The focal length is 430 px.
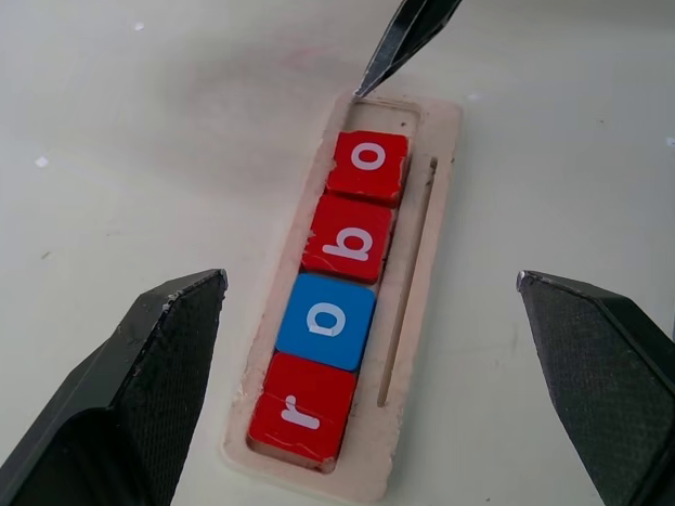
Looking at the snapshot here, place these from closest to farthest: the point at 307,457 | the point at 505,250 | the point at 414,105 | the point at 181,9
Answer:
the point at 307,457
the point at 505,250
the point at 414,105
the point at 181,9

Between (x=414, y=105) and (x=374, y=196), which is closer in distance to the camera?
(x=374, y=196)

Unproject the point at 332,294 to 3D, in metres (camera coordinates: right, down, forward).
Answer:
(-0.002, 0.015, 0.161)

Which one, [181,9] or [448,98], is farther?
[181,9]

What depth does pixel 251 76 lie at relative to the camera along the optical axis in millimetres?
215

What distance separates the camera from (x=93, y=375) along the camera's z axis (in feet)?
0.204

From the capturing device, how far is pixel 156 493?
6.8cm

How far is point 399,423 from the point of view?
0.483ft

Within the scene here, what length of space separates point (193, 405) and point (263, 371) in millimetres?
75

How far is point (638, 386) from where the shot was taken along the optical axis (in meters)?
0.063

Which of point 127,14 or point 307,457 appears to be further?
point 127,14

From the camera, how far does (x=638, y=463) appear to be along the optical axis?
6.3cm

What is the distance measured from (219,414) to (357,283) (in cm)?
7.1

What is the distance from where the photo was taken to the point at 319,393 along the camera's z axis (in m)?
0.147

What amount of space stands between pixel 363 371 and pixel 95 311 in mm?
113

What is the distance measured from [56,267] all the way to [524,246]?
0.652ft

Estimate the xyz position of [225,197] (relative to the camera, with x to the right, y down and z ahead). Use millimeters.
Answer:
(-50, -25, 192)

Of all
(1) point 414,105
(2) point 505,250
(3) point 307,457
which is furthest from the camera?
(1) point 414,105

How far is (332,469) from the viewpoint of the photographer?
143mm

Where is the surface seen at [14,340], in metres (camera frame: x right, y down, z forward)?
(-0.133, 0.036, 0.173)

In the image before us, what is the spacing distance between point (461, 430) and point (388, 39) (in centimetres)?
14.0

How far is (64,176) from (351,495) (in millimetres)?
188

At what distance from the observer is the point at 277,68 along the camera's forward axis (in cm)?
21.6
